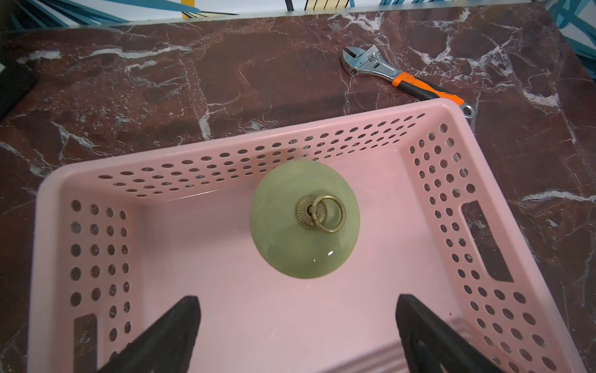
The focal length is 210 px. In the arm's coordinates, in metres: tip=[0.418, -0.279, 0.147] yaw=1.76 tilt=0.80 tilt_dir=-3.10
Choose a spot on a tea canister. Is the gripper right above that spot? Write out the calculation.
Tea canister: at (304, 219)
Spot straight below the gripper: (278, 279)
Error right in the image ≈ 0.009 m
Error up in the image ≈ 0.042 m
Image right, in the arm's axes = (cos(yaw), sin(yaw)) = (cos(1.76), sin(1.76)) = (-0.188, 0.982)
Image up, in the arm's axes = (-sin(yaw), cos(yaw)) = (-0.982, -0.188)
Move = error right · image right + error up · image up = 0.009 · (-0.188, 0.982) + 0.042 · (-0.982, -0.188) = (-0.043, 0.001) m
Target = tip + move = (0.418, -0.279) + (-0.043, 0.001) = (0.375, -0.278) m
Length of the move = √((-0.043)² + 0.001²) = 0.043 m
Lined up (within 0.02 m)? 0.043 ≥ 0.02, so no
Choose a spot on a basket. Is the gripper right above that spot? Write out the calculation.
Basket: at (225, 161)
Spot straight below the gripper: (278, 279)
Error right in the image ≈ -0.053 m
Error up in the image ≈ 0.095 m
Image right, in the arm's axes = (cos(yaw), sin(yaw)) = (cos(1.76), sin(1.76)) = (-0.188, 0.982)
Image up, in the arm's axes = (-sin(yaw), cos(yaw)) = (-0.982, -0.188)
Move = error right · image right + error up · image up = -0.053 · (-0.188, 0.982) + 0.095 · (-0.982, -0.188) = (-0.083, -0.070) m
Target = tip + move = (0.418, -0.279) + (-0.083, -0.070) = (0.335, -0.349) m
Length of the move = √((-0.083)² + (-0.070)²) = 0.109 m
Lined up (within 0.02 m)? 0.109 ≥ 0.02, so no
